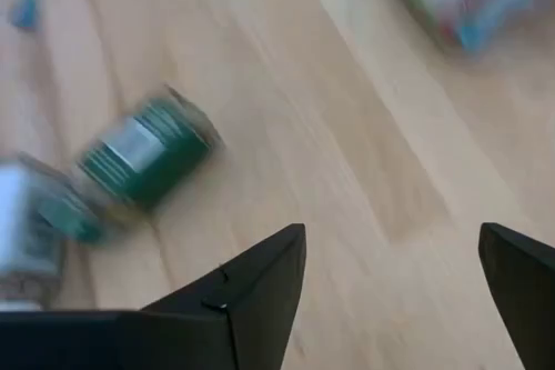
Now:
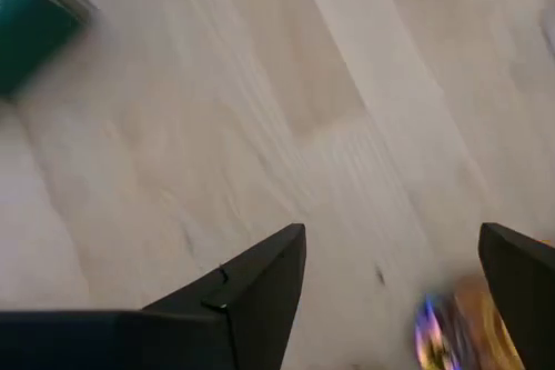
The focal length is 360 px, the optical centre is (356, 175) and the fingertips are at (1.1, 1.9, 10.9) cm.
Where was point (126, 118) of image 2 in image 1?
[242, 227]
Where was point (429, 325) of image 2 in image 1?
out of view
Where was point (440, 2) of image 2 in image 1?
[502, 119]
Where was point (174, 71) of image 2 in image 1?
[284, 186]
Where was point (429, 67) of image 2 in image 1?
[499, 173]
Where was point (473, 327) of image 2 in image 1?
out of view
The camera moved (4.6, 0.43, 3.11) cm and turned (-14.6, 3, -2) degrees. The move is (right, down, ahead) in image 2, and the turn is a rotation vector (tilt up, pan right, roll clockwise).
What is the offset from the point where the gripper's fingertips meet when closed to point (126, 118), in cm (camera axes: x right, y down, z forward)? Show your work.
In image 1: (242, 227)
Lens distortion: small
Corrected for the turn = (242, 227) rotated by (14.6, -3, 2) degrees = (221, 130)
Disparity in x = 221 - 126 = 95 px
Pixels from centre = 221 - 356 = -135 px
Depth = (focal length * move right - pixels from centre * move ahead) / disparity = (360 * 4.6 - (-135) * 3.11) / 95 = (1656 - (-419.85)) / 95 = 2075.85 / 95 = 21.9 cm
Right of the camera: about -14.2 cm
Down from the camera: about -3.5 cm
Offset = (right, down, depth) - fingertips = (-14.2, -3.5, 21.9) - (1.1, 1.9, 10.9) = (-15.3, -5.4, 11.0) cm
Would the fingertips close on that exact spot? no
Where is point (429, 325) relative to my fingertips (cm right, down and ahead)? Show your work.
In image 1: out of view, so can't triangulate
Depth: about 19.2 cm
Right of the camera = (x - centre x) * depth / focal length = (429 - 356) * 19.2 / 360 = 3.9 cm
Down from the camera = (y - centre y) * depth / focal length = (325 - 175) * 19.2 / 360 = 8.0 cm
Offset = (right, down, depth) - fingertips = (3.9, 8.0, 19.2) - (1.1, 1.9, 10.9) = (2.8, 6.1, 8.3) cm
Would the fingertips close on that exact spot? no
